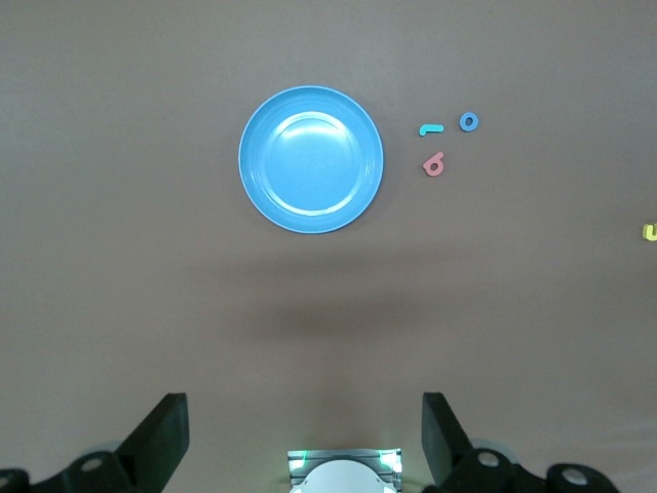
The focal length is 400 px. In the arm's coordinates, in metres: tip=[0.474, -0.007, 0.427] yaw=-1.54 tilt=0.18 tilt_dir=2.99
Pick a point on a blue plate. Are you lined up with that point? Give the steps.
Blue plate: pixel (311, 149)
Spot straight below the gripper: (334, 216)
Offset right in the picture: about -0.030 m
Offset up in the picture: about 0.094 m
Picture right, in the arm's axes = (cos(yaw), sin(yaw)) = (cos(-1.54), sin(-1.54)) = (0.031, -1.000)
Picture up, in the arm's axes = (-sin(yaw), cos(yaw)) = (1.000, 0.031)
Move = offset right * picture right + offset up * picture up = -0.030 * (0.031, -1.000) + 0.094 * (1.000, 0.031) = (0.093, 0.033) m
New position = tip + move = (0.474, -0.007) + (0.093, 0.033) = (0.567, 0.026) m
Length of the move = sqrt(0.093^2 + 0.033^2) = 0.099 m
Lined up (within 0.02 m)? 0.099 >= 0.02, so no
